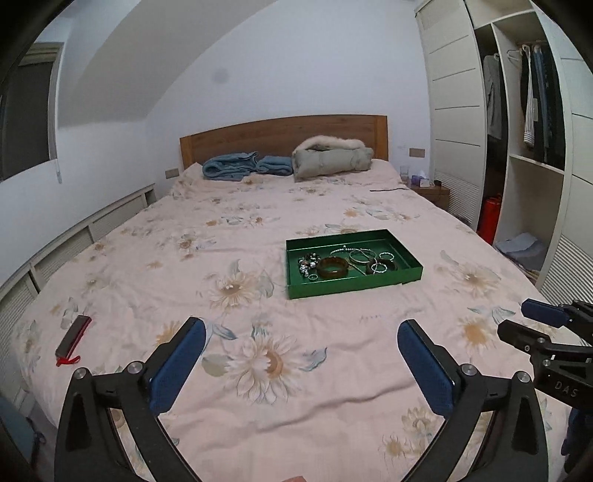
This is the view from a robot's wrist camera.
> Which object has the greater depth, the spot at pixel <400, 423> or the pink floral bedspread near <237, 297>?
That's the pink floral bedspread near <237, 297>.
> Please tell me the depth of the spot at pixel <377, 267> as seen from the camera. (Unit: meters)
Approximately 0.523 meters.
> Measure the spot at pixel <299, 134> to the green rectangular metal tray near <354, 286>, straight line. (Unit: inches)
I'd say 64.4 inches.
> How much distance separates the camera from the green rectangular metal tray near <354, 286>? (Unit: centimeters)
45.4 centimeters, roughly.
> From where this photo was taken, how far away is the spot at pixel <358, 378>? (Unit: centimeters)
Its depth is about 28.3 centimeters.
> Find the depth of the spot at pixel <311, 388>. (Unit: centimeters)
Around 27.5 centimeters.
